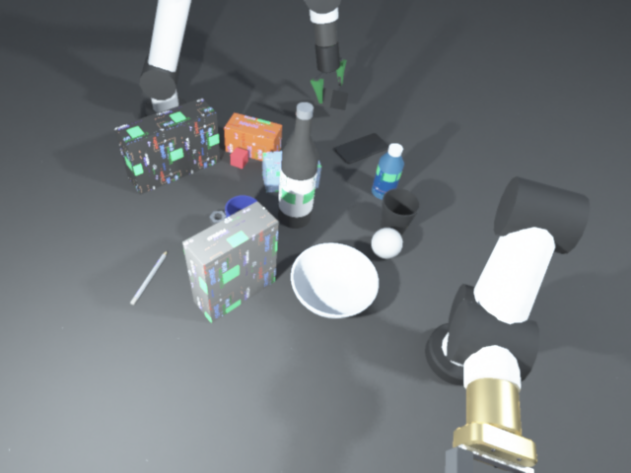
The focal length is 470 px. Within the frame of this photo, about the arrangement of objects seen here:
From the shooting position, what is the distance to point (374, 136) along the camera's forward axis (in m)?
1.293

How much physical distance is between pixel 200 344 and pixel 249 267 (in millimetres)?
170

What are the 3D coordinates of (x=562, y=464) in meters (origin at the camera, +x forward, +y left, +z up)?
(0.797, -0.419, -0.387)

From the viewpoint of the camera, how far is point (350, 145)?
1259mm

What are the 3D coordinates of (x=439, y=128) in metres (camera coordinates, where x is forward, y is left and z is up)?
(1.359, -0.358, 0.313)

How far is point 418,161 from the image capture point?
1259 millimetres

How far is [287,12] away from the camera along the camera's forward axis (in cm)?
171.2

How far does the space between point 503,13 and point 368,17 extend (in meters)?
0.581

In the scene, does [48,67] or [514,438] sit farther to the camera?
[48,67]

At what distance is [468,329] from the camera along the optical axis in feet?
2.006

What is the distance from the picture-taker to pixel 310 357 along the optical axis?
2.867 feet

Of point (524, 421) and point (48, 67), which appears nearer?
point (524, 421)

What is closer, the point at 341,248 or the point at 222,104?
the point at 341,248

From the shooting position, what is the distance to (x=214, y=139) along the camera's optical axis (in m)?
1.117

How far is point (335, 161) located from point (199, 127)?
35.8cm

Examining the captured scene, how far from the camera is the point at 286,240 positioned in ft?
3.418

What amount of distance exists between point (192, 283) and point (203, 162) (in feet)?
1.291

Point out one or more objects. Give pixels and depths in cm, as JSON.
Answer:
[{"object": "box", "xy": [252, 136], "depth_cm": 114.5}, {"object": "phone", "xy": [361, 148], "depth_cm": 125.6}, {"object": "pencil", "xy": [148, 279], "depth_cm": 93.5}]
